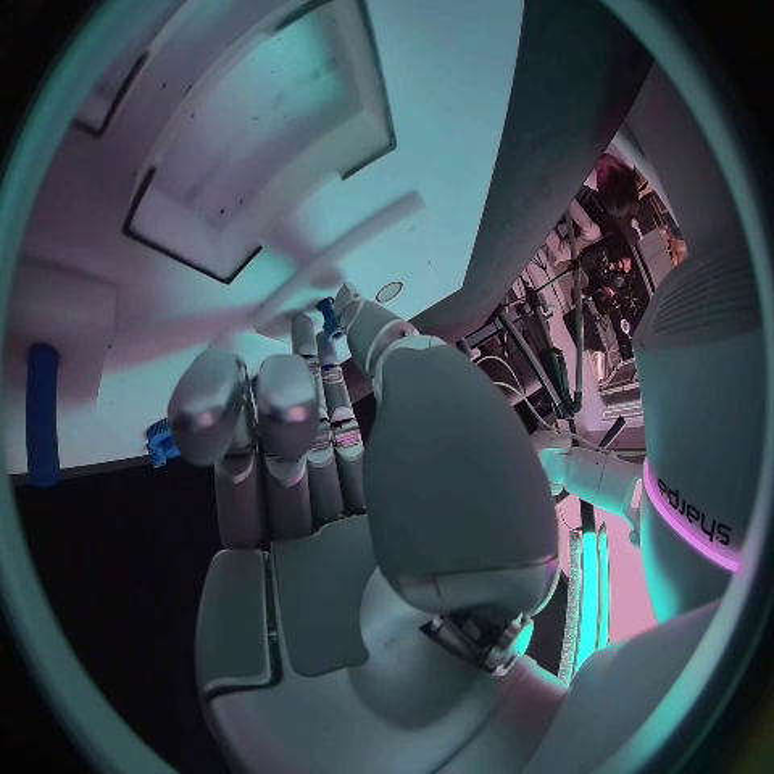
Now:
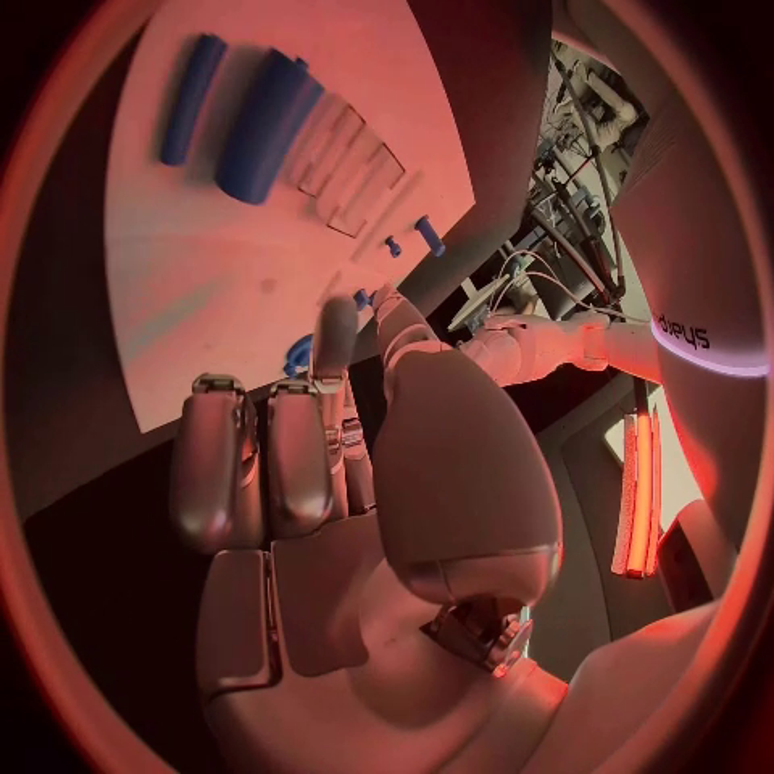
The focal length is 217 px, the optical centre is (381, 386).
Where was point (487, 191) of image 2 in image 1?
[478, 278]
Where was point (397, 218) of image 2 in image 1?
[352, 270]
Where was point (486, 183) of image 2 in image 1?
[482, 266]
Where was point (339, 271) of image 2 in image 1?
[228, 337]
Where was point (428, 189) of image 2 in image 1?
[417, 238]
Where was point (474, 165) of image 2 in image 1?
[485, 234]
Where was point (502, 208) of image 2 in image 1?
[480, 302]
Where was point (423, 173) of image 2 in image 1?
[421, 202]
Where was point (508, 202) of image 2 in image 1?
[489, 297]
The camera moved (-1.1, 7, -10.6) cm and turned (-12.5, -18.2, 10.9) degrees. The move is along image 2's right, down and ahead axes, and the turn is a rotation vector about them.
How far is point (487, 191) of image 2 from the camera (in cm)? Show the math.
In image 1: (478, 278)
Lens distortion: too large to triangulate
Depth by eye ≈ 27.5 cm
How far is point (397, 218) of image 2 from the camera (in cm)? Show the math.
In image 1: (352, 270)
Lens distortion: too large to triangulate
Depth by eye ≈ 20.9 cm
